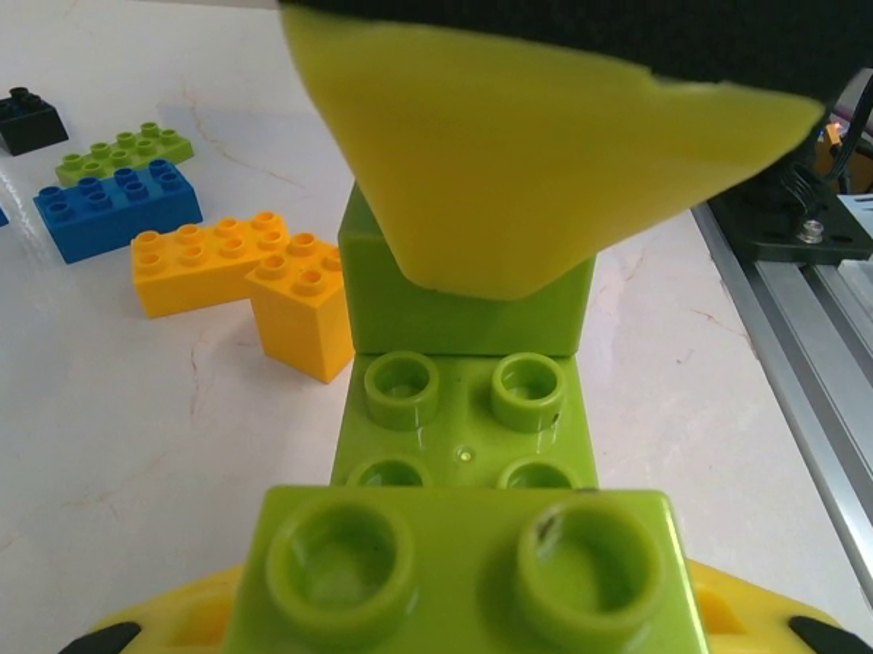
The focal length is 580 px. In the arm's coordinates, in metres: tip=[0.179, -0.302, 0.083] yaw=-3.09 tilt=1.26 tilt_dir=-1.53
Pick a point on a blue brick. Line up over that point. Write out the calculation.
Blue brick: pixel (115, 209)
Where the gripper would land: (463, 561)
Gap right in the image ≈ -0.154 m
Gap up in the image ≈ 0.186 m
Image right, in the arm's axes = (cos(yaw), sin(yaw)) = (cos(-3.09), sin(-3.09)) = (-0.999, -0.052)
Image up, in the arm's axes = (-sin(yaw), cos(yaw)) = (0.052, -0.999)
Move = gap right × image right + gap up × image up = -0.154 × (-0.999, -0.052) + 0.186 × (0.052, -0.999) = (0.164, -0.178) m
Target = tip + move = (0.179, -0.302) + (0.164, -0.178) = (0.343, -0.480) m
Length of the move = √(0.164² + (-0.178)²) = 0.242 m
Lined up before moving (within 0.02 m)? 0.242 ≥ 0.02, so no
